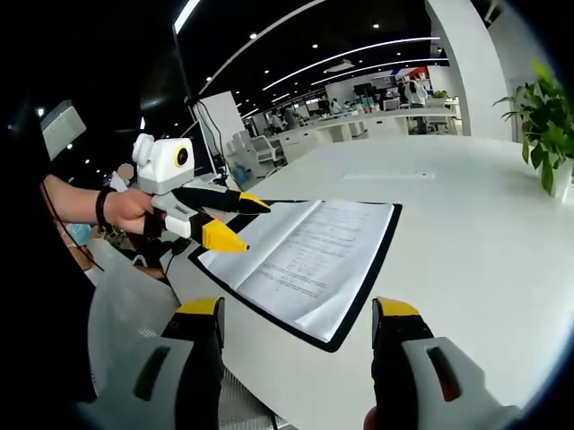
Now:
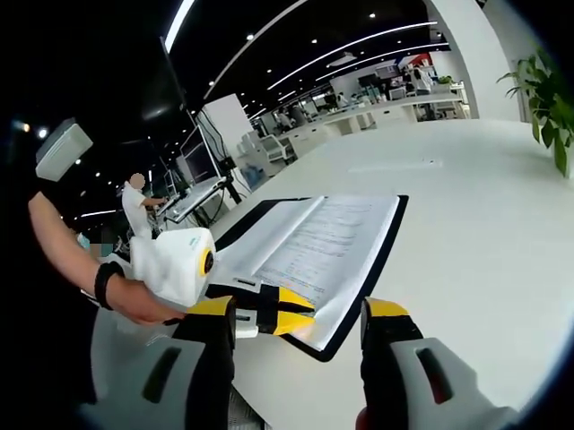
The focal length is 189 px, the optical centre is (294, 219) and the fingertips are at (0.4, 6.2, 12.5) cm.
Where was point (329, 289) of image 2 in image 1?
[332, 285]
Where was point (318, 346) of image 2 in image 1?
[324, 337]
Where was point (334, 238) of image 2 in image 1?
[334, 240]
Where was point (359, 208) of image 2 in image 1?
[357, 213]
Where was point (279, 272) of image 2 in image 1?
[280, 269]
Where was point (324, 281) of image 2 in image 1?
[326, 278]
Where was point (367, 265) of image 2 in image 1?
[366, 266]
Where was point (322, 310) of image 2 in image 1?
[325, 304]
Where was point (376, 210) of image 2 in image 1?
[374, 216]
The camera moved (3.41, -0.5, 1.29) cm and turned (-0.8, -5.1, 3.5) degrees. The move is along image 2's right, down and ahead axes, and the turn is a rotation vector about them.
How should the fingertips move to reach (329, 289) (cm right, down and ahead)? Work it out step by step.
In image 1: (332, 285)
Lens distortion: small
With the camera's turn undone = (332, 285) rotated by (0.8, 5.1, -3.5) degrees = (354, 281)
Disparity in x = 354 - 329 = 25 px
Pixels from centre = 354 - 294 = 60 px
Depth = (focal length × move right - pixels from centre × move ahead) / disparity = (189 × 3.41 - 60 × 1.29) / 25 = (644.49 - 77.4) / 25 = 567.09 / 25 = 22.7 cm
Right of the camera ≈ 4.5 cm
Down from the camera ≈ 8.9 cm
From the fingertips = (right, down, depth) - fingertips = (4.5, 8.9, 22.7) - (0.4, 6.2, 12.5) = (4.1, 2.7, 10.2) cm
Would closing now pinch that exact spot? no
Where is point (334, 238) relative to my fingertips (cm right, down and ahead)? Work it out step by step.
In image 1: (334, 240)
Lens distortion: small
With the camera's turn undone = (334, 240) rotated by (0.8, 5.1, -3.5) degrees = (353, 235)
Disparity in x = 353 - 334 = 19 px
Pixels from centre = 353 - 294 = 59 px
Depth = (focal length × move right - pixels from centre × move ahead) / disparity = (189 × 3.41 - 59 × 1.29) / 19 = (644.49 - 76.11) / 19 = 568.38 / 19 = 29.9 cm
Right of the camera = (x - centre x) × depth / focal length = (334 - 294) × 29.9 / 189 = 6.3 cm
Down from the camera = (y - centre y) × depth / focal length = (238 - 219) × 29.9 / 189 = 3.0 cm
From the fingertips = (right, down, depth) - fingertips = (6.3, 3.0, 29.9) - (0.4, 6.2, 12.5) = (5.9, -3.2, 17.4) cm
Would closing now pinch that exact spot? no
